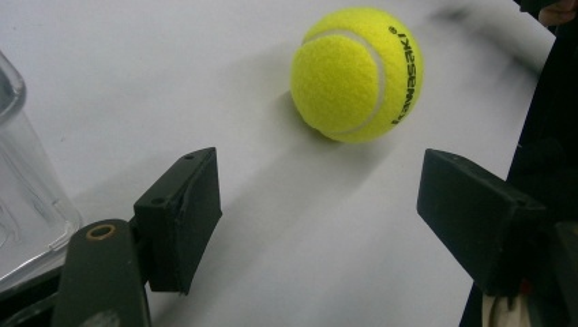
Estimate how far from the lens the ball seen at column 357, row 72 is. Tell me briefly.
The camera is separated from the ball seen at column 357, row 72 by 12.5 centimetres.

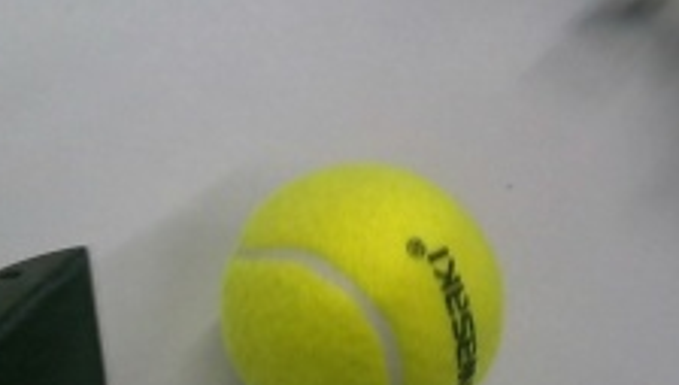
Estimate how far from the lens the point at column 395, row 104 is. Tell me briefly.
The camera is separated from the point at column 395, row 104 by 24.9 centimetres.

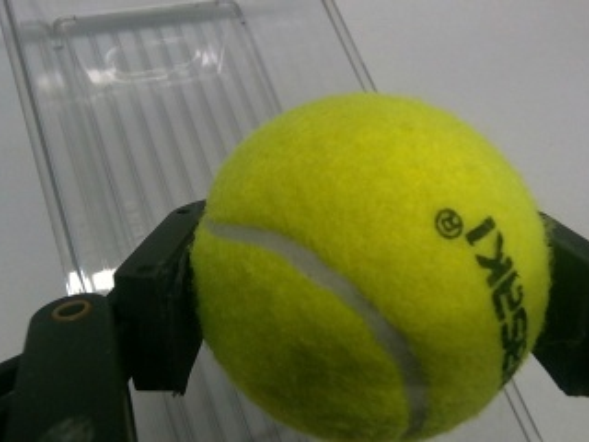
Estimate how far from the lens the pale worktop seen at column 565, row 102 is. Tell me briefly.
The camera is separated from the pale worktop seen at column 565, row 102 by 25.9 centimetres.

